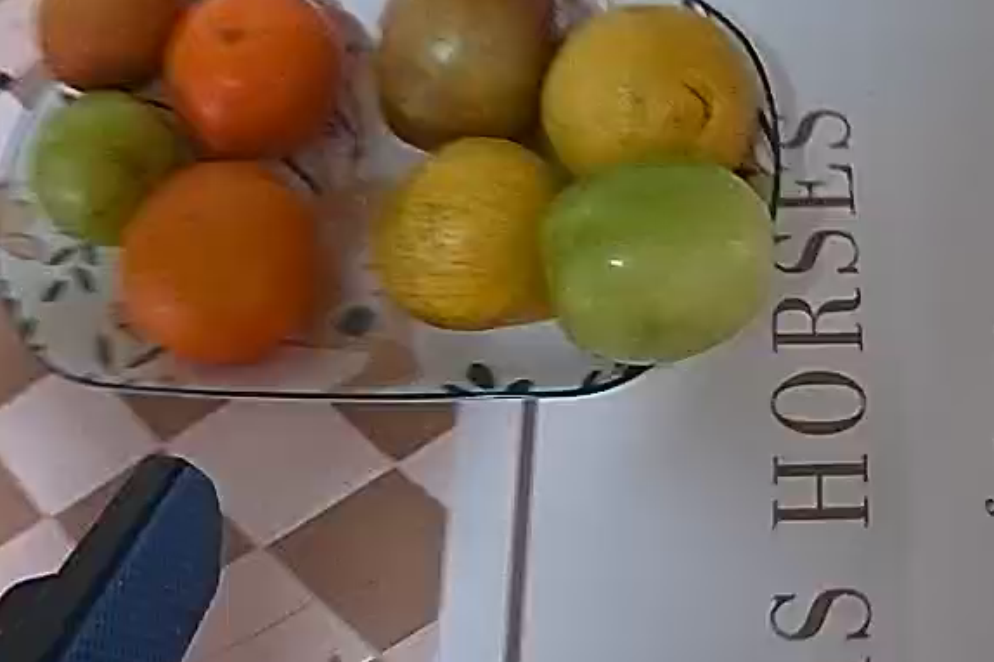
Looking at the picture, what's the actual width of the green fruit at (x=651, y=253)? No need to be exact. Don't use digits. six centimetres
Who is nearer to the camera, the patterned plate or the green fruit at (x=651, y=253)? the green fruit
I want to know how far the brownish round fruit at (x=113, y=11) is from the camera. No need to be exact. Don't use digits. thirty-four centimetres
